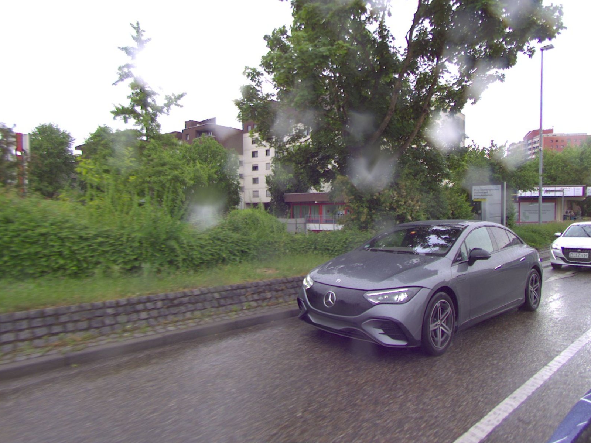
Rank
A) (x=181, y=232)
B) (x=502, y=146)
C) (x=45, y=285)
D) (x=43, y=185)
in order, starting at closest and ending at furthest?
(x=45, y=285) → (x=181, y=232) → (x=43, y=185) → (x=502, y=146)

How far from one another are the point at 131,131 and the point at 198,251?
40.5ft

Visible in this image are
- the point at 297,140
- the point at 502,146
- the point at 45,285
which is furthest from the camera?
the point at 502,146

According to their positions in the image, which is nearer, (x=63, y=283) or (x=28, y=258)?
(x=63, y=283)

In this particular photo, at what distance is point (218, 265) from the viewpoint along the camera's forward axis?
25.8 feet

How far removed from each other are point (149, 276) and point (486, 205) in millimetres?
13853

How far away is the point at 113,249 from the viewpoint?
6.36 m

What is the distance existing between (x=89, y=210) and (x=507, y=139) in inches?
698

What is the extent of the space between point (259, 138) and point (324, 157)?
2.51m

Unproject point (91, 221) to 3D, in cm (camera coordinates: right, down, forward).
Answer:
(-372, 0, 670)

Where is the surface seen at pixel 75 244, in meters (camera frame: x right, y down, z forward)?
(-3.62, 0.37, 6.07)

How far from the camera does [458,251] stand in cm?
466

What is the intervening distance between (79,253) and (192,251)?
1896mm

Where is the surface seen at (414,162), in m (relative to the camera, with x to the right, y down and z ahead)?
(4.02, -1.91, 12.36)

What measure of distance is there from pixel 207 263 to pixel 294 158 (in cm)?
744

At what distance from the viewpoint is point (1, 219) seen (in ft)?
18.6

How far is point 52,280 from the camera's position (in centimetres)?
507

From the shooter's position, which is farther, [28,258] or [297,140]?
[297,140]

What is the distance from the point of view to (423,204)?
1080 centimetres

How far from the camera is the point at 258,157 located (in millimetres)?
76557

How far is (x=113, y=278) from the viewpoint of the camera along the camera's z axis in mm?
5870

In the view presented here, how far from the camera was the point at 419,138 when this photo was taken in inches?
491

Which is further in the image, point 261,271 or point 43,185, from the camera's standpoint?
point 43,185
